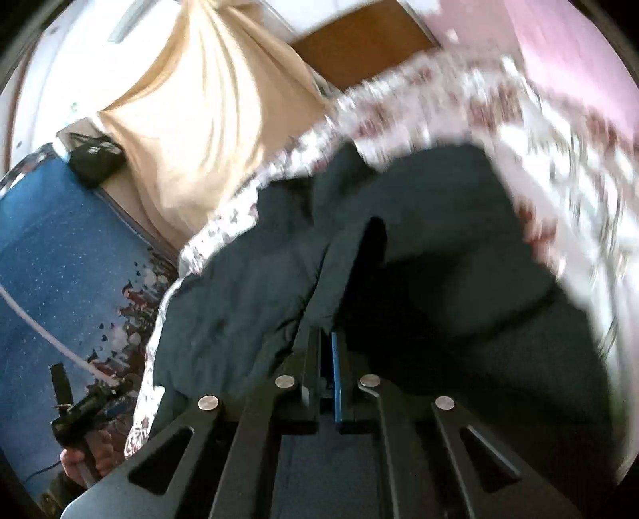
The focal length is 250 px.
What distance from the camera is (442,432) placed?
5.1 cm

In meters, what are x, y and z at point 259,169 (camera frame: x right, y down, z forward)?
(-0.230, -0.382, 0.856)

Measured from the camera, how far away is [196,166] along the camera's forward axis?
993 mm

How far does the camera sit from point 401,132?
387mm

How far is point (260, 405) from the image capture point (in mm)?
65

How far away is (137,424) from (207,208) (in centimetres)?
97.8

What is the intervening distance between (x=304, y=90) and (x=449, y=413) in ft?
4.793

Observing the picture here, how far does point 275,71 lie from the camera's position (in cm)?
97.9

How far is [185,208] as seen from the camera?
1045 mm

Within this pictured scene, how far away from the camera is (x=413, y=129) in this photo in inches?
14.45

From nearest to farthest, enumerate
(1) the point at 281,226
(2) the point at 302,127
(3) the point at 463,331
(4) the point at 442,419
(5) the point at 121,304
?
(4) the point at 442,419, (3) the point at 463,331, (1) the point at 281,226, (5) the point at 121,304, (2) the point at 302,127

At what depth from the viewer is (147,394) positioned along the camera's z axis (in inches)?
12.50

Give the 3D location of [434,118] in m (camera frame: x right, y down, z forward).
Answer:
(0.208, -0.277, 0.352)

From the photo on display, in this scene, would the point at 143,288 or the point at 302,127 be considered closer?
the point at 143,288

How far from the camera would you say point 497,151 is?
21.8cm

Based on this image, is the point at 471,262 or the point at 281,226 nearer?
the point at 471,262

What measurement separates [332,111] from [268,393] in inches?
49.58

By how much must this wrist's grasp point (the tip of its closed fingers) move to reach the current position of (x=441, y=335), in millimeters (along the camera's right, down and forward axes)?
(73, 4, 7)

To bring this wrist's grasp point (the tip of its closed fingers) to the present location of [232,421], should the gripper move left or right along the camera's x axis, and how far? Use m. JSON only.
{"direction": "left", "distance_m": 0.028}

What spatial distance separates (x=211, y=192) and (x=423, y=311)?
1.101 meters

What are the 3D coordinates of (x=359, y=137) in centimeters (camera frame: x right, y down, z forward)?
(8.7, -29.8, 49.3)

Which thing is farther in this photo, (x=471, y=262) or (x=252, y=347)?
(x=252, y=347)

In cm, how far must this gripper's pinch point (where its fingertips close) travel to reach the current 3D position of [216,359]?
16.6

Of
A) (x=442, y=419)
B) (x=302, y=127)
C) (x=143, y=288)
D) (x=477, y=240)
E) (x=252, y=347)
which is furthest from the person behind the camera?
(x=302, y=127)

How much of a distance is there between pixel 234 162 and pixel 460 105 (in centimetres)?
93.5

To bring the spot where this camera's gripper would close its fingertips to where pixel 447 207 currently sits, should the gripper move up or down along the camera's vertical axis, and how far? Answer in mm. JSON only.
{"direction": "up", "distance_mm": 88}

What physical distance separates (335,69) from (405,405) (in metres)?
1.490
